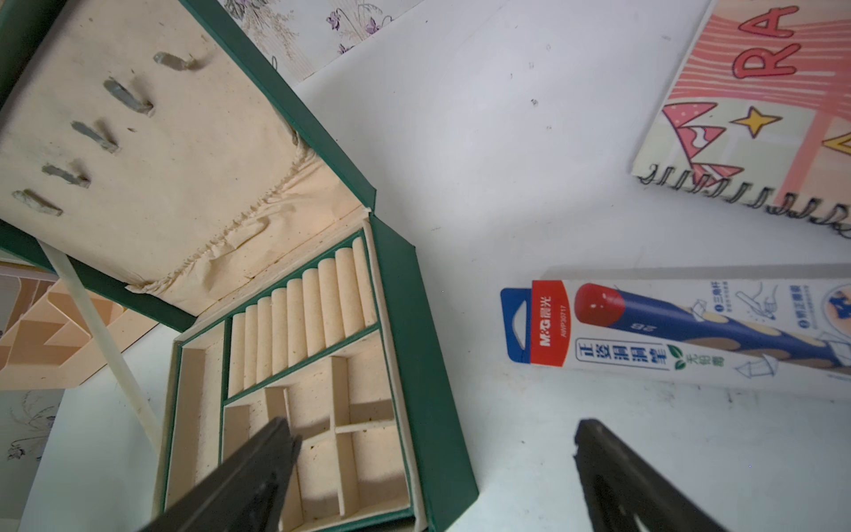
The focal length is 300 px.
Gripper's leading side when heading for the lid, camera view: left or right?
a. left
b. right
a
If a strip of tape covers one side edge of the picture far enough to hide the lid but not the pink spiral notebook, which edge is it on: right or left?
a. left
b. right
a
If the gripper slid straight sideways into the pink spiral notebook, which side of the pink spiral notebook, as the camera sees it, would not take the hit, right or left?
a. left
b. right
b
